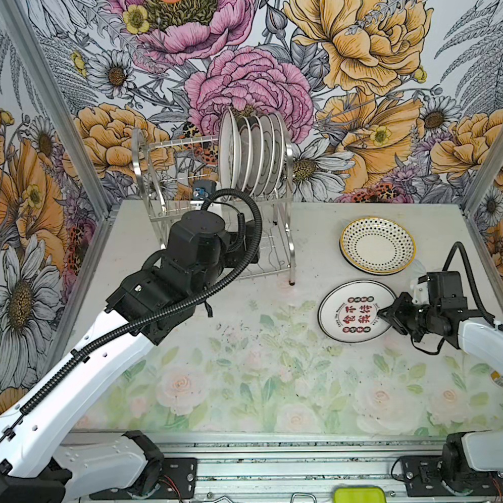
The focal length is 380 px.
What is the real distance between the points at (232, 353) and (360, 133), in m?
0.685
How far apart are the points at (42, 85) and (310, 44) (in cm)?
64.9
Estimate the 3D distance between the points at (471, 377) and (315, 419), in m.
0.384
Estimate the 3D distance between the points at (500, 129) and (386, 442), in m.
0.873
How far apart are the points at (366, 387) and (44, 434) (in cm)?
67.5
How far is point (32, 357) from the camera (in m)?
0.910
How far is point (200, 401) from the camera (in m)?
0.856
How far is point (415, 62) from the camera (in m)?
0.929
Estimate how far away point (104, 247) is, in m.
1.155
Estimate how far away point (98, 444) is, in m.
0.579
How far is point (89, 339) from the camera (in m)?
0.443
